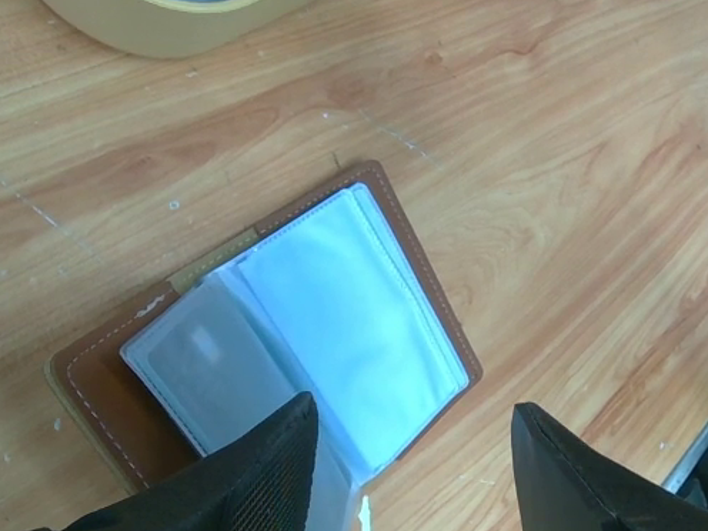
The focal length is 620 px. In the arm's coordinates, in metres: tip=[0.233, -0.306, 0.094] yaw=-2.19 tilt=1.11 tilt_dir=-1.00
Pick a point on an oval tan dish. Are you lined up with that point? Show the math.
Oval tan dish: at (153, 26)
Going straight down, the gripper lands at: (275, 404)
Offset right in the image ≈ -0.056 m
Offset up in the image ≈ 0.103 m
Image right, in the arm's axes = (cos(yaw), sin(yaw)) = (cos(-2.19), sin(-2.19)) = (-0.580, -0.814)
Image up, in the arm's axes = (-sin(yaw), cos(yaw)) = (0.814, -0.580)
Move = offset right * image right + offset up * image up = -0.056 * (-0.580, -0.814) + 0.103 * (0.814, -0.580) = (0.116, -0.014) m
New position = tip + move = (0.233, -0.306) + (0.116, -0.014) = (0.349, -0.320) m
Distance to move = sqrt(0.116^2 + (-0.014)^2) = 0.117 m
Lined up (within 0.02 m)? 0.117 >= 0.02, so no
